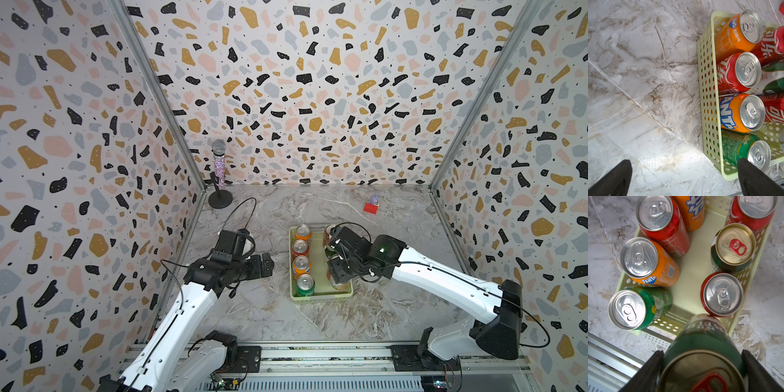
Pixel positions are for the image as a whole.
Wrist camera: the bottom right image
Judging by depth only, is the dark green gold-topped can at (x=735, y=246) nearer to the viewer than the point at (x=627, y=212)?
Yes.
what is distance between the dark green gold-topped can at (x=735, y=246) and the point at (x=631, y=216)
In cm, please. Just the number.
27.7
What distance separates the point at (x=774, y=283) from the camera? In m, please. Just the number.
0.233
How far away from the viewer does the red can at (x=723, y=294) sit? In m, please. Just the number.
0.145
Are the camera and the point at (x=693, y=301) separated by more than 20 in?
No.
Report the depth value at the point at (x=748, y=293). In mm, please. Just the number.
245
